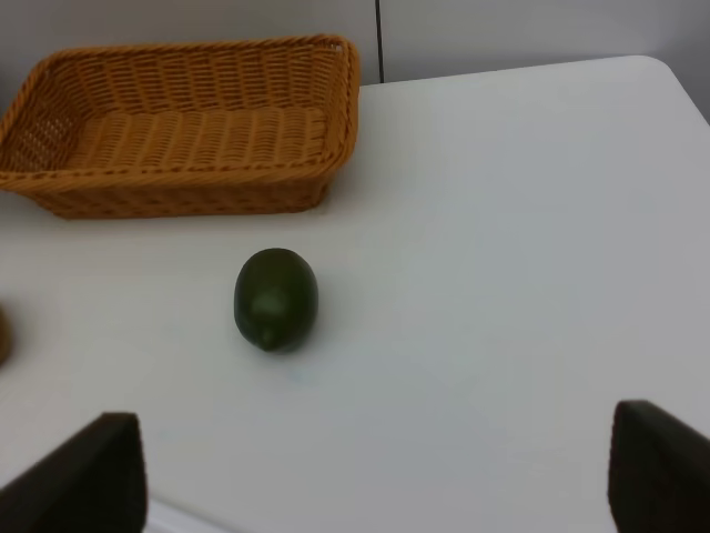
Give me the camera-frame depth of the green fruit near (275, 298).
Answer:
Roughly 41.6 centimeters.
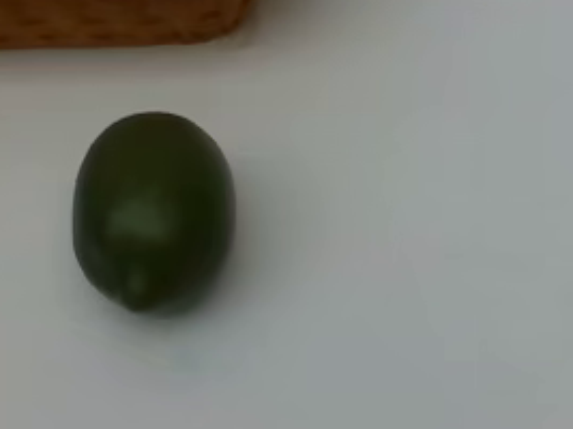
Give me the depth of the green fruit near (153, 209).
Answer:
Roughly 41.6 centimeters.
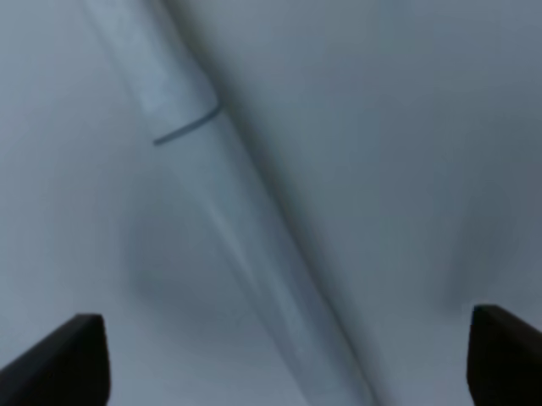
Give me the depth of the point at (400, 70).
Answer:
Roughly 11.7 centimeters.
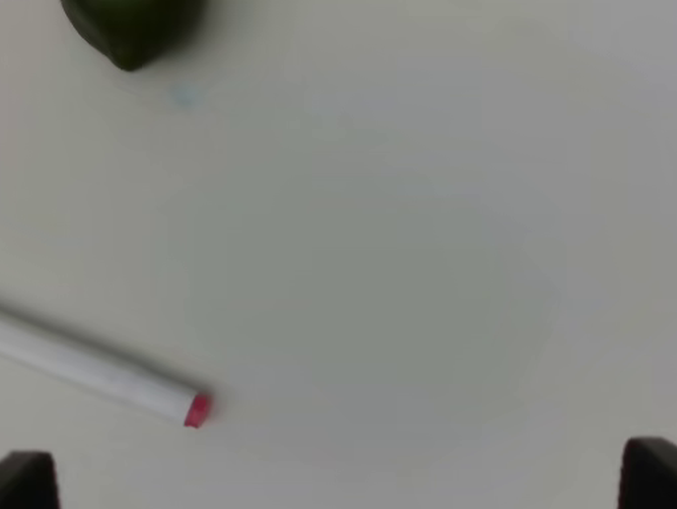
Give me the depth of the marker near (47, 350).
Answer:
Roughly 29.7 centimeters.
